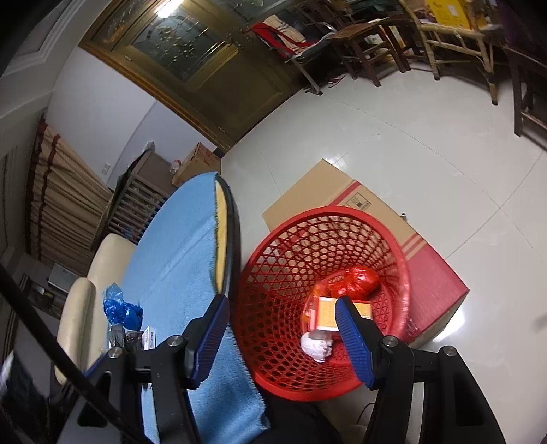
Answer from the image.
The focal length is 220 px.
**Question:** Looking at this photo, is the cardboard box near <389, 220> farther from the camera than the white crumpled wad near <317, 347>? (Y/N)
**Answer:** Y

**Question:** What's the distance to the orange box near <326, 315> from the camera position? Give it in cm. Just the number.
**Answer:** 25.5

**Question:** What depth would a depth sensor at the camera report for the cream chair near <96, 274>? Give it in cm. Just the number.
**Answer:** 78.6

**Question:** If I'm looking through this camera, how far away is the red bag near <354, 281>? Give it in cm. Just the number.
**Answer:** 30.5

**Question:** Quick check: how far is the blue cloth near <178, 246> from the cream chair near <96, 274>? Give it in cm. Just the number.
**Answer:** 78.1

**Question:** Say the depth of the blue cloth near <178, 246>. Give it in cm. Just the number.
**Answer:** 43.6

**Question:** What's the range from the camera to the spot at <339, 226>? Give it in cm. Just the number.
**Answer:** 28.1

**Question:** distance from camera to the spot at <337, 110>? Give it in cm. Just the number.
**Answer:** 147.9

